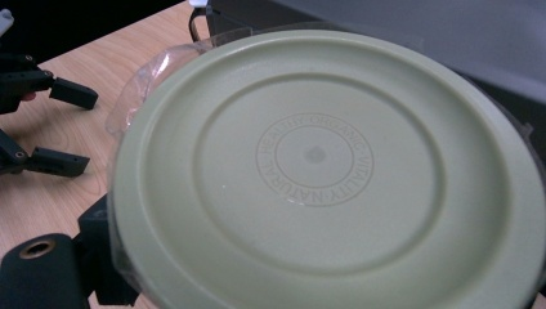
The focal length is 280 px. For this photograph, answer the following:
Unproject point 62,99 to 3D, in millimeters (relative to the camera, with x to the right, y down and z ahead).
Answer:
(-223, -58, 295)

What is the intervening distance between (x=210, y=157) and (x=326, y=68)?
50 millimetres

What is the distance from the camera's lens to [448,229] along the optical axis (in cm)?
6.4

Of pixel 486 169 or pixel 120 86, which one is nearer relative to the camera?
pixel 486 169

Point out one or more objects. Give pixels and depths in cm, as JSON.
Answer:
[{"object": "green lid", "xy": [322, 168], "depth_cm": 7.7}]

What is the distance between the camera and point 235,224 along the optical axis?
67 mm

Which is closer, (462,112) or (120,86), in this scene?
(462,112)

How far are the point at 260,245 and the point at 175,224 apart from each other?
2.0cm

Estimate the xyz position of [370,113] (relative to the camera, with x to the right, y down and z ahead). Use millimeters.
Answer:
(31, -13, 87)

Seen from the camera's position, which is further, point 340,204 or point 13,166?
point 13,166

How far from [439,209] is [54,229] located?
274mm

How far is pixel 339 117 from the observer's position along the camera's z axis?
0.087 meters

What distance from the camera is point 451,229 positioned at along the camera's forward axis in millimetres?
64

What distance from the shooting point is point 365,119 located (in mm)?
86

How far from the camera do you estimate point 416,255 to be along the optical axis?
2.43 inches

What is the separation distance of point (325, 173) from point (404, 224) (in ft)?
0.076

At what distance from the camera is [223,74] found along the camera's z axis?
93 mm

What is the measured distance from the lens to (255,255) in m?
0.062
